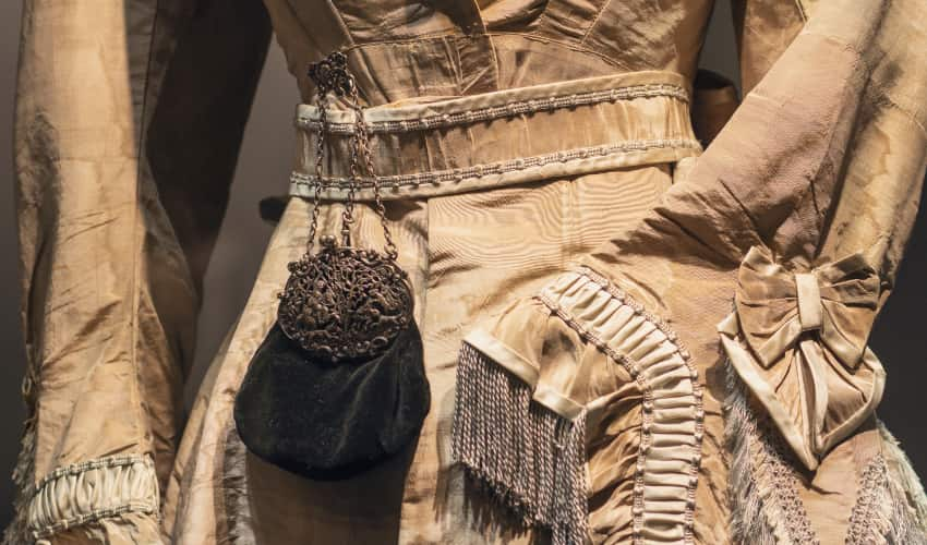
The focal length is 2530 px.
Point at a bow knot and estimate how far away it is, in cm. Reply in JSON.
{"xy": [806, 348], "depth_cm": 155.5}
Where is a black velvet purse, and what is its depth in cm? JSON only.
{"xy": [336, 341], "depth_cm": 159.8}
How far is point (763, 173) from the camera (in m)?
1.576
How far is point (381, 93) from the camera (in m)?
1.670
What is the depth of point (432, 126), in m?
1.642
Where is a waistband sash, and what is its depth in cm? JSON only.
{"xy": [503, 137], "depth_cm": 163.5}
